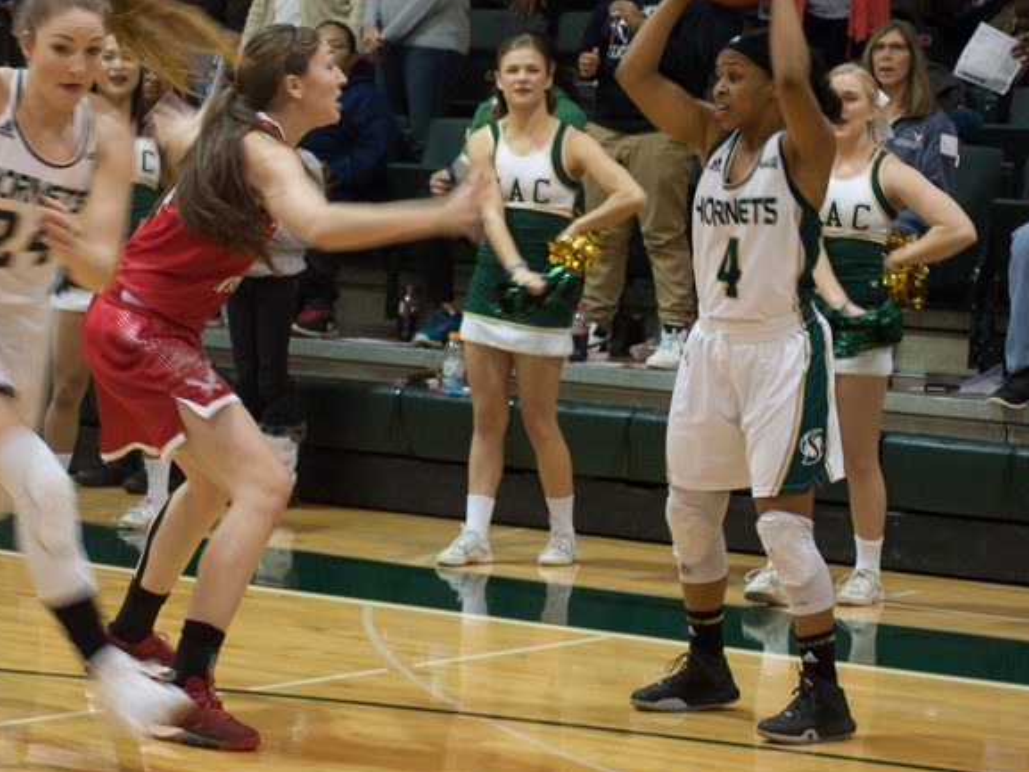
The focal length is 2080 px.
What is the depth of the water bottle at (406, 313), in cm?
919.5
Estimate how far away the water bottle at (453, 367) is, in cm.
851.6
